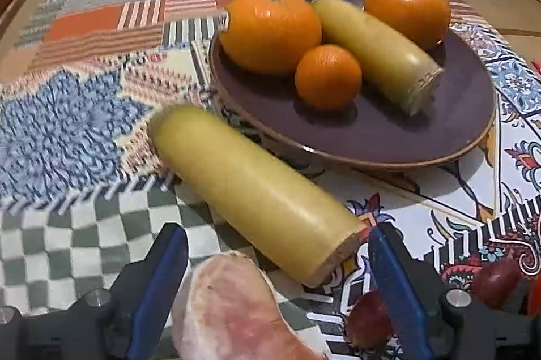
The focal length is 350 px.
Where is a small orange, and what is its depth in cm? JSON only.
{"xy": [327, 77], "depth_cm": 18.1}
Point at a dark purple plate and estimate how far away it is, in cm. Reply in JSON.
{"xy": [371, 134], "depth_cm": 19.1}
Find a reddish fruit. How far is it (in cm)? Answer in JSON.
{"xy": [368, 328], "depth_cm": 11.7}
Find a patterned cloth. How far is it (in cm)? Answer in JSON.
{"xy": [25, 198], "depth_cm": 15.7}
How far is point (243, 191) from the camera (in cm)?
13.9
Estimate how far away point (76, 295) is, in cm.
12.7
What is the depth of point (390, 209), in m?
0.17
